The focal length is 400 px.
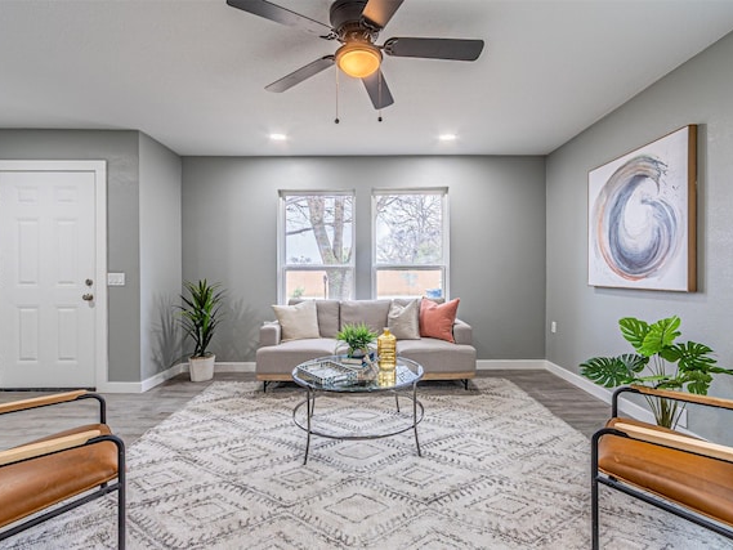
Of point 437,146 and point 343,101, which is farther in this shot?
point 437,146

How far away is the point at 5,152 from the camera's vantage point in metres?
4.00

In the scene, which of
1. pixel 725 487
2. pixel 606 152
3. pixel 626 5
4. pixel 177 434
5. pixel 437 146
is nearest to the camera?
pixel 725 487

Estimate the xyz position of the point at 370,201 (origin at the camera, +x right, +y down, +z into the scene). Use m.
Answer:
(0.05, -0.89, 4.81)

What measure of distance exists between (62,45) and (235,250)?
263 centimetres

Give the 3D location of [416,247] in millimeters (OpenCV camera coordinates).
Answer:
(623, -333, 4867)

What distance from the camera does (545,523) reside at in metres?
1.82

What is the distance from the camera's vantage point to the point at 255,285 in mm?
4833

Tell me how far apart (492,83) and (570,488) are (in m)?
2.69

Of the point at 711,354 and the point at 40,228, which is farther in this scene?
the point at 40,228

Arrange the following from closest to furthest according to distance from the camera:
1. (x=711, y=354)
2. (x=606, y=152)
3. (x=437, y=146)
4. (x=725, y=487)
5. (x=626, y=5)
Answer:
1. (x=725, y=487)
2. (x=626, y=5)
3. (x=711, y=354)
4. (x=606, y=152)
5. (x=437, y=146)

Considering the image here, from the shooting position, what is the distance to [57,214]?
4.01m

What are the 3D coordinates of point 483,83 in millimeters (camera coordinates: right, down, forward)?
(868, -1417, 2904)

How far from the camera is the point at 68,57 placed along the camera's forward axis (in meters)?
2.62

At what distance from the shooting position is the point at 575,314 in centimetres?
405

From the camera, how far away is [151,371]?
4191 millimetres

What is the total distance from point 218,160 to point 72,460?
3924 millimetres

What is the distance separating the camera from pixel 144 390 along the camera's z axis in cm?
402

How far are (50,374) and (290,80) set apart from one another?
3.79 meters

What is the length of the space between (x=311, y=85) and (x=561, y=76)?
1.81 m

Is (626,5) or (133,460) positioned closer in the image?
(626,5)

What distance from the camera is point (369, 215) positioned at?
4.82 metres

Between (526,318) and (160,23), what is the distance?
4409 mm
